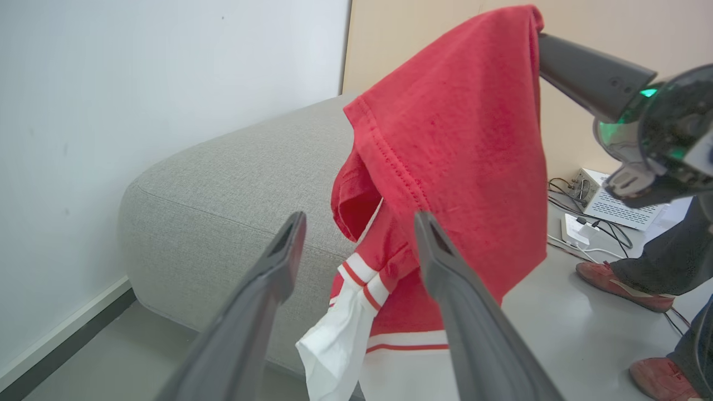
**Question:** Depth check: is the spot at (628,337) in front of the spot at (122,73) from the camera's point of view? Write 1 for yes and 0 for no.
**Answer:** 0

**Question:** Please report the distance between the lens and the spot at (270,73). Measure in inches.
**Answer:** ~32 inches.

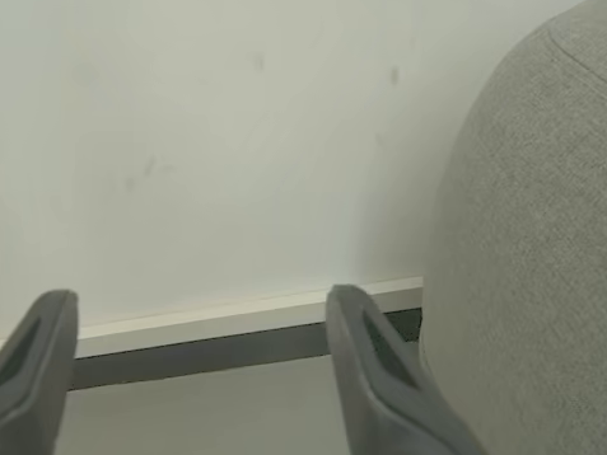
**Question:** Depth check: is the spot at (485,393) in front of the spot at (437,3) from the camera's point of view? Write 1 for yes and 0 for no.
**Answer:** 1

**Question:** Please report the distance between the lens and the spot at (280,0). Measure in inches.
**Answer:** ~15 inches.

